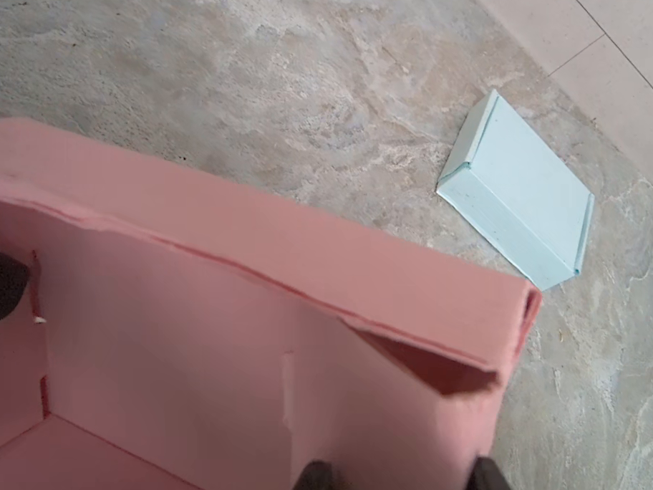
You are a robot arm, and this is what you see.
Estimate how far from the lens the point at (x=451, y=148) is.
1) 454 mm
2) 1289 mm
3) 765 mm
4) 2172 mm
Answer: 1)
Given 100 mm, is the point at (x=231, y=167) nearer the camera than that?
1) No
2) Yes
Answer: 1)
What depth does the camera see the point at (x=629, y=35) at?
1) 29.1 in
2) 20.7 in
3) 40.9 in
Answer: 2)
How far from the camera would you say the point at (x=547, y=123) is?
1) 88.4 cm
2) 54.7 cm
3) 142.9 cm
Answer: 2)
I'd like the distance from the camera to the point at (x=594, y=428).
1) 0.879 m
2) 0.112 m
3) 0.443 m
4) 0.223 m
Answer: 3)
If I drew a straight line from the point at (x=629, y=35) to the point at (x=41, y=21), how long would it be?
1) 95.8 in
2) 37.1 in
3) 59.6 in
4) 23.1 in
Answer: 4)
